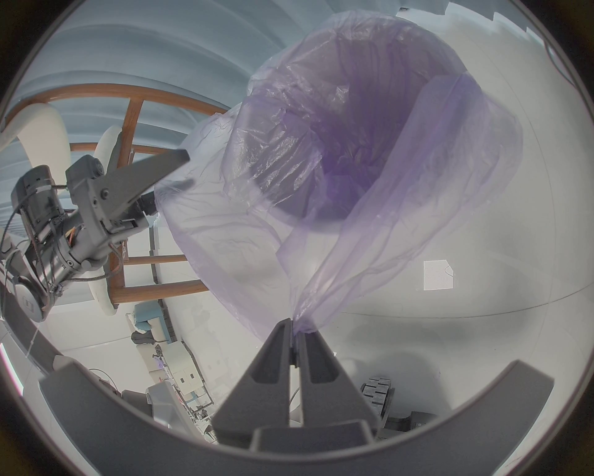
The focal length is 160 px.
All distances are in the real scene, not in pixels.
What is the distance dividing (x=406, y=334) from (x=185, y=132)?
104.0 cm

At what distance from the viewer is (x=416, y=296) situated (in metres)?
0.260

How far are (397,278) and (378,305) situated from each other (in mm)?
73

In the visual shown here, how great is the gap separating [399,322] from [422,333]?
5.7cm

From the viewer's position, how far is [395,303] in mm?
286

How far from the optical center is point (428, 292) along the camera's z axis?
24.6 cm

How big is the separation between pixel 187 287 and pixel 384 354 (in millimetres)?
458

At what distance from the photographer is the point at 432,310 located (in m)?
0.239

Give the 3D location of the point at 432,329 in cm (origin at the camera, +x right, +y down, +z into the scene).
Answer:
(27.6, 18.5, 23.7)

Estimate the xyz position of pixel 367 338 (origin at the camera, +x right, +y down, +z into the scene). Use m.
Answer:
(0.167, 0.238, 0.324)

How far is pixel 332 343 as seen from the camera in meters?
0.384

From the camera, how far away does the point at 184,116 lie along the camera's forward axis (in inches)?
18.00

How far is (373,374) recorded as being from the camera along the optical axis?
0.311 metres

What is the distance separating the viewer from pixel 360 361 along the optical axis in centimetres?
33.4

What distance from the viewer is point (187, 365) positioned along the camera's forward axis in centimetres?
133.5

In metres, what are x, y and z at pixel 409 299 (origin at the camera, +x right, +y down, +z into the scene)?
(0.226, 0.122, 0.269)

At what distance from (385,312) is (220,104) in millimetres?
822

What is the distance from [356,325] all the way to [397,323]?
0.314 feet
